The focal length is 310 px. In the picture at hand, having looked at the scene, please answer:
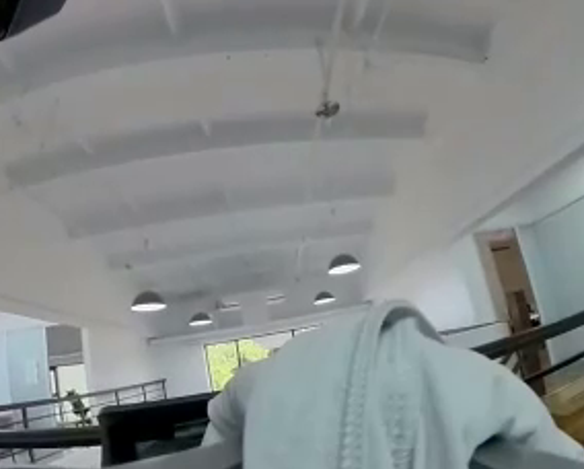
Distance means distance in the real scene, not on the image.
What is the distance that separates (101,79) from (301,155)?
8.330ft

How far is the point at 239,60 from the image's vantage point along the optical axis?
2913 mm

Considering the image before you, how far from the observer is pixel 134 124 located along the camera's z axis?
3.488 meters

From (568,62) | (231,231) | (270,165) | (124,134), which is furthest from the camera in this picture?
(231,231)

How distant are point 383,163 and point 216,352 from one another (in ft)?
18.489

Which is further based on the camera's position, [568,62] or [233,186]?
[233,186]

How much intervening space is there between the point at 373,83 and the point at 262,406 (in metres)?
3.761

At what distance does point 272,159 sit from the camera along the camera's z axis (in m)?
4.318

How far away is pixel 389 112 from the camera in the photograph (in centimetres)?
374.5

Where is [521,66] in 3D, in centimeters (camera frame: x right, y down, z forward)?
(207.3, -168.4, 229.7)

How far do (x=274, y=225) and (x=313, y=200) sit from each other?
2.925 ft

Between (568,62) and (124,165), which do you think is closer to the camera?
(568,62)

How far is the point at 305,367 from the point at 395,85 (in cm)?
384.2

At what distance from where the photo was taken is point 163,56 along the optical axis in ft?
8.954

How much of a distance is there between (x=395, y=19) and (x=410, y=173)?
2735 mm

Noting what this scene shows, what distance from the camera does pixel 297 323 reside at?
7444mm

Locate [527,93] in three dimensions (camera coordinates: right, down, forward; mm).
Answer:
(2130, -1414, 2304)

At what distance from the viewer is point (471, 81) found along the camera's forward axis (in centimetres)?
303.5

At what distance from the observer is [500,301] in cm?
380.0

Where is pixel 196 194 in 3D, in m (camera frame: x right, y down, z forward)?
(-1.450, -0.613, 4.777)

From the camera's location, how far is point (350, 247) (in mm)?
6826

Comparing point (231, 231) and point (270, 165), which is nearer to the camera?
point (270, 165)

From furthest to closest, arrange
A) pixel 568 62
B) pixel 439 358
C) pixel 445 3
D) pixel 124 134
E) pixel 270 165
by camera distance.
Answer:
pixel 270 165
pixel 124 134
pixel 445 3
pixel 568 62
pixel 439 358
